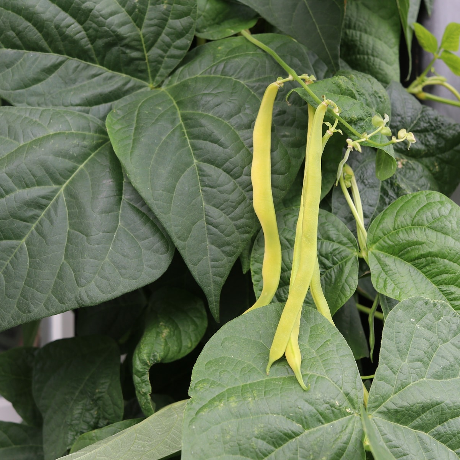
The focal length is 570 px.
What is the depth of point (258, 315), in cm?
27.8
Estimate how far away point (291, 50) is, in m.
0.33
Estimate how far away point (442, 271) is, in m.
0.30
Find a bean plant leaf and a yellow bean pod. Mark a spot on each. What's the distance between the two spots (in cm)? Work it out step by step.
Bean plant leaf: at (211, 148), depth ≈ 30.5 cm
Yellow bean pod: at (266, 199), depth ≈ 29.1 cm
Offset in the image plane ≈ 4.1 cm
Depth offset = 30.5 − 29.1 = 1.4 cm
Distance = √(offset in the image plane² + depth offset²) = √(4.1² + 1.4²) = 4.3 cm
